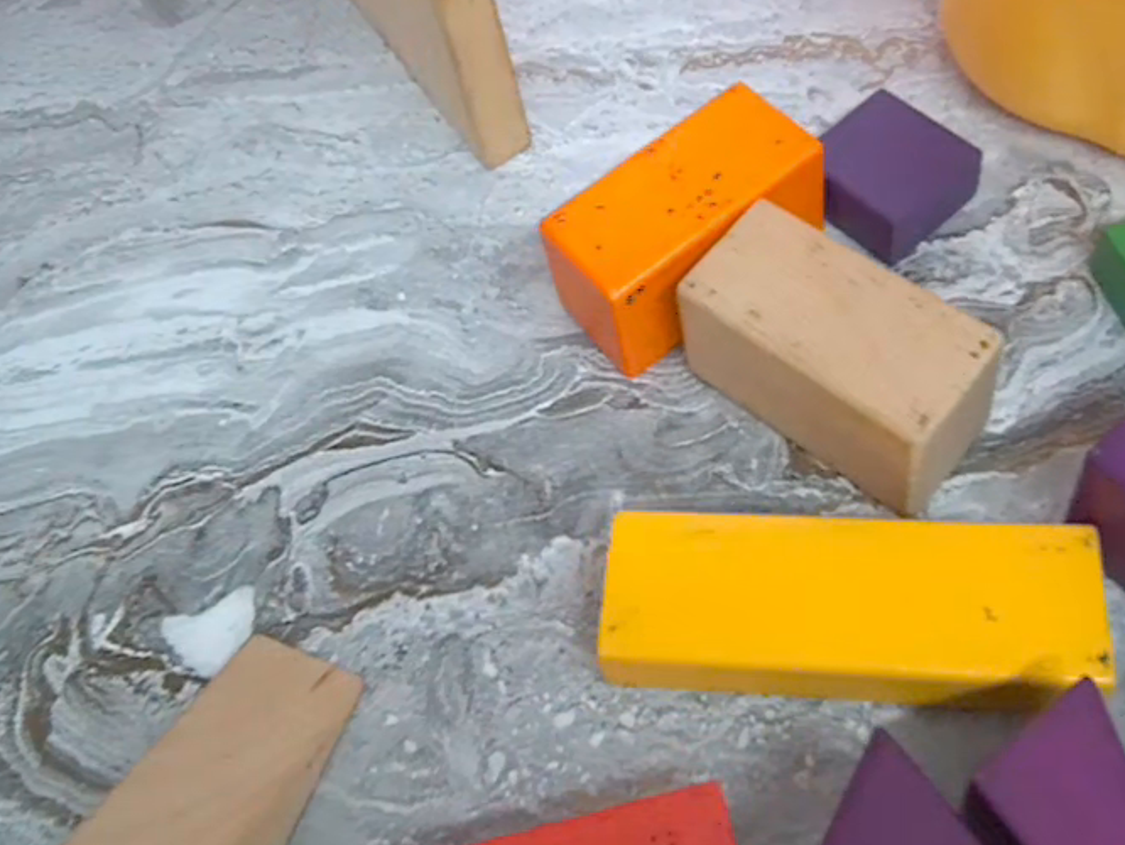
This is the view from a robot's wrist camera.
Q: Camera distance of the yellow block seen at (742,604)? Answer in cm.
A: About 21.3 centimeters
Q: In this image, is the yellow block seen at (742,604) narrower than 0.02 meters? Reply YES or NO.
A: NO
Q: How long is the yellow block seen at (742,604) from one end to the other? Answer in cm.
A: About 9.0 centimeters
